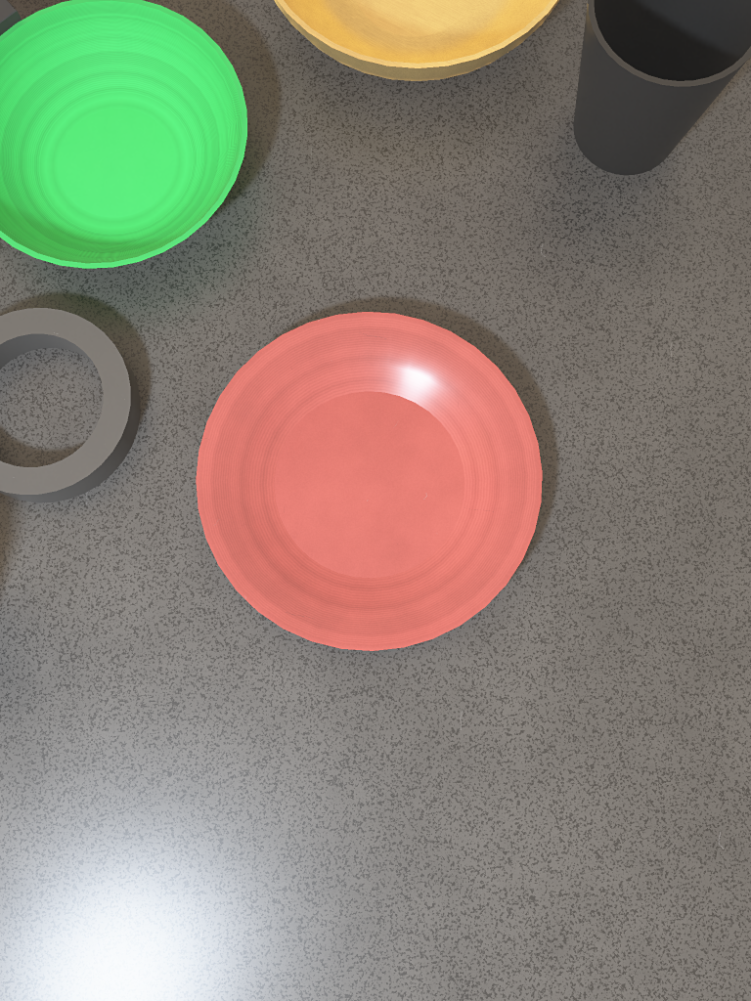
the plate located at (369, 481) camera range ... 0.590 m
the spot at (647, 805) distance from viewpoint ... 0.562 m
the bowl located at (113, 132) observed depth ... 0.630 m
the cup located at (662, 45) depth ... 0.601 m
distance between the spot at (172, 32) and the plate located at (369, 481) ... 0.284 m
